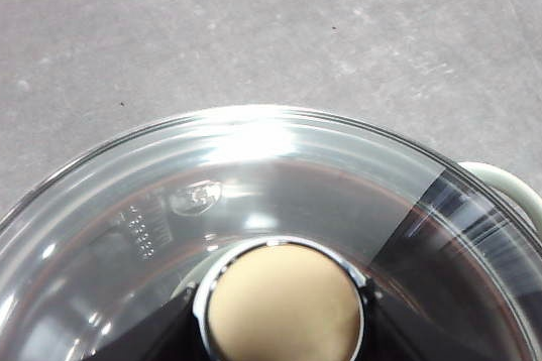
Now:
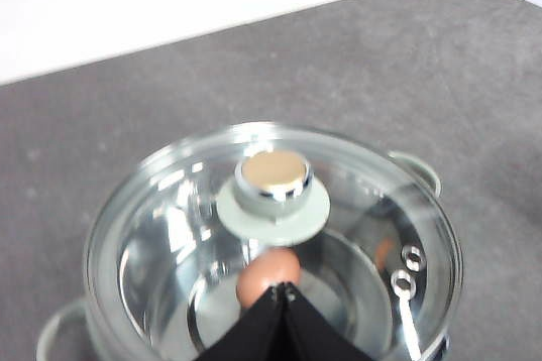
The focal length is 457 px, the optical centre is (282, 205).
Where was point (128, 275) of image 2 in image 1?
out of view
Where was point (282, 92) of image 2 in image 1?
[285, 3]
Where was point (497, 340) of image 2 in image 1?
out of view
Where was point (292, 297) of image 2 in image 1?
on the gripper
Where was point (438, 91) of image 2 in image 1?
[502, 14]
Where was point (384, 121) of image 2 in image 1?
[426, 59]
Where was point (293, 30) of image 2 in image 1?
out of view
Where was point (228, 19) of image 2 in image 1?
out of view
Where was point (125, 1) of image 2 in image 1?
out of view
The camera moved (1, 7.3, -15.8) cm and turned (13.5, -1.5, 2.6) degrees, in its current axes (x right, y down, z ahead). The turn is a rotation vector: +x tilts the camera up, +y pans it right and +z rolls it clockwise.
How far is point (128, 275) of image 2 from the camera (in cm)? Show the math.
Match in image 1: out of view, so can't triangulate
Depth ≈ 30.5 cm
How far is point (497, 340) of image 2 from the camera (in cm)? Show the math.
Match in image 1: out of view, so can't triangulate
Depth ≈ 40.1 cm
